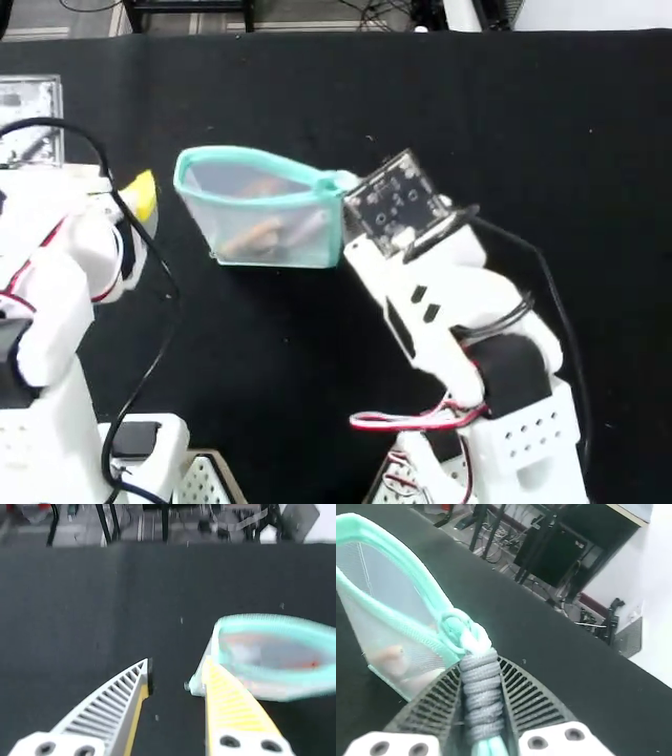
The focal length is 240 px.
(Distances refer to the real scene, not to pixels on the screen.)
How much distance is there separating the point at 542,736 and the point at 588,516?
1632 millimetres

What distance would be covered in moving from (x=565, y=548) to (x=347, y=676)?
150.6 cm

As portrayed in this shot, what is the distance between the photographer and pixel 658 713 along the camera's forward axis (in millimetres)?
453

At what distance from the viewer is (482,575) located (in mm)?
515

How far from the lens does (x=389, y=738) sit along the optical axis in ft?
0.25

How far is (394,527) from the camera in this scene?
0.51 meters

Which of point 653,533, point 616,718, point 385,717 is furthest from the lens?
point 653,533

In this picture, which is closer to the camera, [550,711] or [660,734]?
[550,711]

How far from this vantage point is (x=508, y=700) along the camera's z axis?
94 millimetres

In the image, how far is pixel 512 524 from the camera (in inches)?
75.67

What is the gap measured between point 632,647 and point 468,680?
1.60 metres

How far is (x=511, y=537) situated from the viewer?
2.03 m

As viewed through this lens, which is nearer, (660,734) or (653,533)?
(660,734)

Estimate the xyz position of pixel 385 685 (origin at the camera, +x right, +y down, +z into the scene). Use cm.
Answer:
(-14.8, 7.5, 30.7)

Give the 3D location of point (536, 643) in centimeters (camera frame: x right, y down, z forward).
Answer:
(6.8, 3.3, 45.0)

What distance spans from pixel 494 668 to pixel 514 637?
33.1cm

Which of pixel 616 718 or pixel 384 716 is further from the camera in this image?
pixel 616 718

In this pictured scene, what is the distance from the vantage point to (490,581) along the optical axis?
51.3 centimetres

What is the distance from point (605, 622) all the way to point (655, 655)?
27.52 inches

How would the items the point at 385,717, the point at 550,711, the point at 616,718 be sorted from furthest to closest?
the point at 616,718 > the point at 385,717 > the point at 550,711

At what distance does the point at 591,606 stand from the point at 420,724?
204.9cm

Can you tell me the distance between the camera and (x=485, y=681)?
10.4cm

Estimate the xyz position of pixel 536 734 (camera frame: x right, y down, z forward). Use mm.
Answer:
(11, 35, 78)
